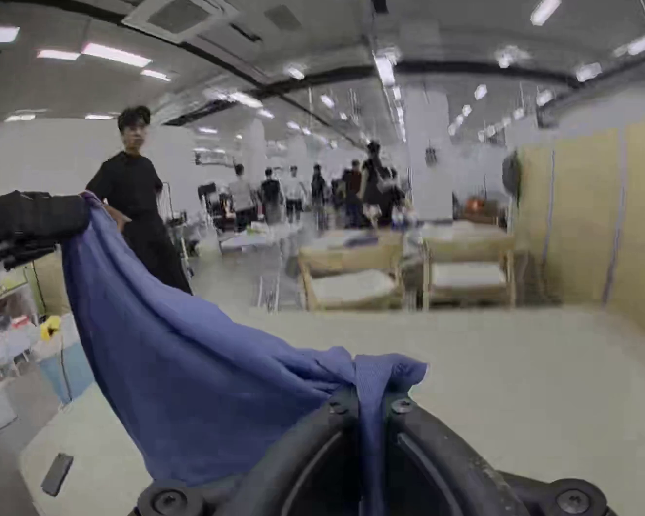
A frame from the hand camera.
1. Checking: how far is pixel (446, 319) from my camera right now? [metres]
0.965 metres.
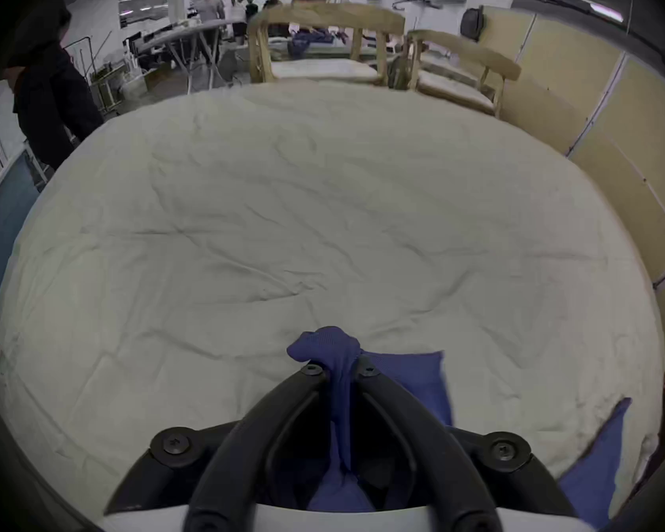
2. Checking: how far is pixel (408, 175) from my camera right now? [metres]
0.245 metres.
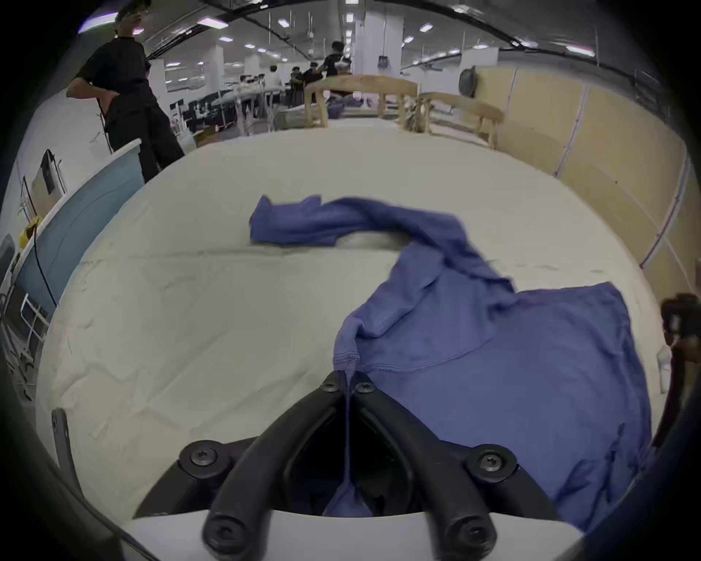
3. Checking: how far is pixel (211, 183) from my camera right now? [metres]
0.312 metres.
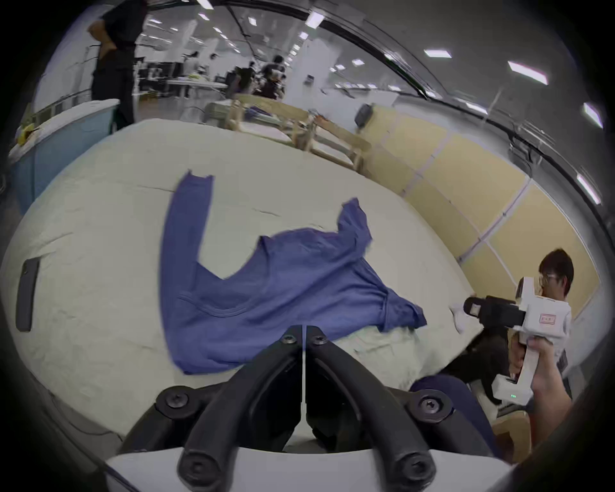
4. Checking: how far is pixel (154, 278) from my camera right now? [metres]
0.216 metres.
